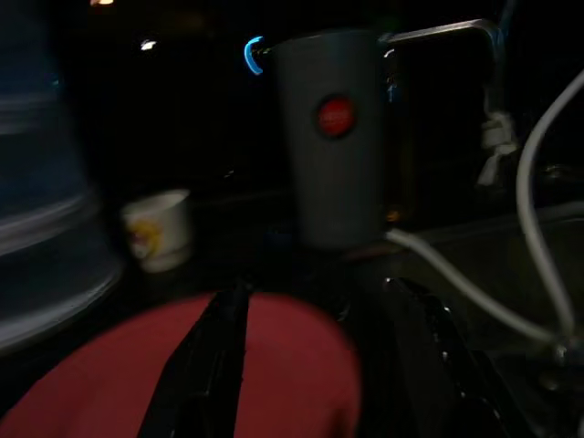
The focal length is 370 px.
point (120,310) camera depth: 38.3 centimeters
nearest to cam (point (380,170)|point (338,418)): Point (338,418)
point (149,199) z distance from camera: 49.0 centimeters
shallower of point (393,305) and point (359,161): Point (393,305)
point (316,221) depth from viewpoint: 44.1 centimeters
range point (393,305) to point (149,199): 45.2 centimeters
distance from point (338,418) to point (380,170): 29.1 centimeters
